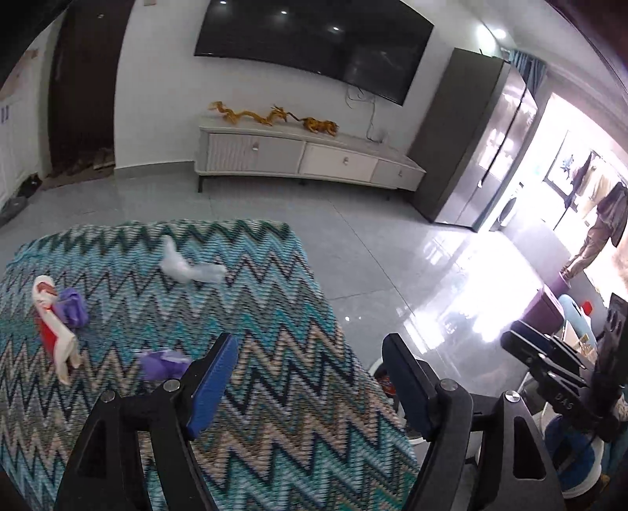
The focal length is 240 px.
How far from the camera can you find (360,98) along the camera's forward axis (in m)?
1.39

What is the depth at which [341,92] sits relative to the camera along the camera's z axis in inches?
51.75

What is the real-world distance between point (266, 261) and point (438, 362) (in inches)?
35.59

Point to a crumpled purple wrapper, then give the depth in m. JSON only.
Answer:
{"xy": [163, 364], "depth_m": 0.185}

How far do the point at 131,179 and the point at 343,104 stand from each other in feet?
5.05

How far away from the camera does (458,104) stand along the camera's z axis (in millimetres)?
1332

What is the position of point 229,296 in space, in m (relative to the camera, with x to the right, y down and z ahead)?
(-0.105, 0.031, 0.302)

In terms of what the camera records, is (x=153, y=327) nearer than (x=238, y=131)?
Yes

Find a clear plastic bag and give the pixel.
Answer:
(188, 269)

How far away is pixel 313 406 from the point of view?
0.23 meters

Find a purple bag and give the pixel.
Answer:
(73, 313)

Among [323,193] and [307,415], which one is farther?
[323,193]

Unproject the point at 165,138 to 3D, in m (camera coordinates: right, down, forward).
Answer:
(-0.898, -0.841, 1.137)

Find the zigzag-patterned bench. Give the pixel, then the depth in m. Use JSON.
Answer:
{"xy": [275, 315], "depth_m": 0.304}

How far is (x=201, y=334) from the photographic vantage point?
0.25m

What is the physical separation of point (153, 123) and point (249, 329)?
4.943 ft

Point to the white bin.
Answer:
(377, 368)

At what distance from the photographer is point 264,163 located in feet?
4.22

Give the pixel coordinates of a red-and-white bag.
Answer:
(53, 334)

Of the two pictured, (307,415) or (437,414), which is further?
(307,415)

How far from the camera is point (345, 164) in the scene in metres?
1.51

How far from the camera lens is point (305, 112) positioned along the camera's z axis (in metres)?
1.36

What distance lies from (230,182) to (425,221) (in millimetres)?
1587
